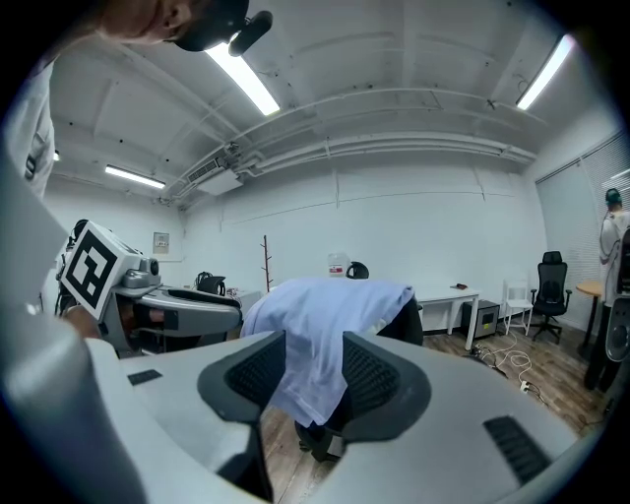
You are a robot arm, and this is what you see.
pixel (x=343, y=162) depth (from camera) (feet) ... 7.0
pixel (x=230, y=174) depth (from camera) (feet) ... 6.9
pixel (x=198, y=176) depth (from camera) (feet) ... 6.6
pixel (x=261, y=292) depth (from camera) (feet) ... 8.0
pixel (x=255, y=166) depth (from camera) (feet) ... 6.7
pixel (x=250, y=298) depth (from camera) (feet) ... 7.4
pixel (x=264, y=192) observed depth (feet) ... 8.3
